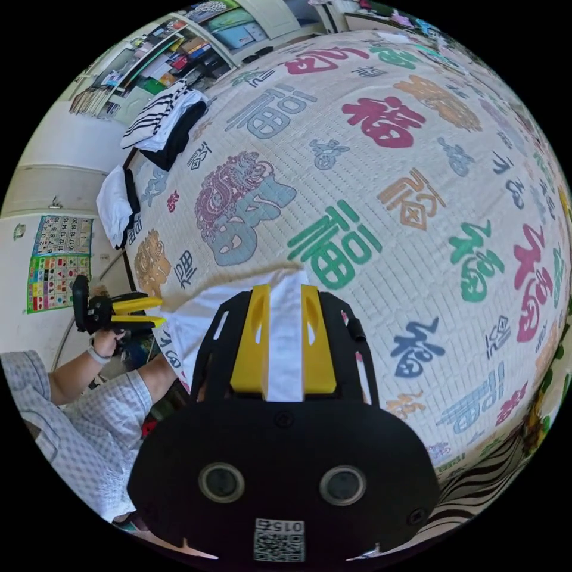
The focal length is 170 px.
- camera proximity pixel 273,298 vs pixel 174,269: pixel 273,298
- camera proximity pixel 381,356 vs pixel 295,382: pixel 381,356
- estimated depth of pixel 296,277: 20.8 cm
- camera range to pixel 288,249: 20.9 cm
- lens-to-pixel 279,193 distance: 20.5 cm
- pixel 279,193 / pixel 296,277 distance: 11.6 cm
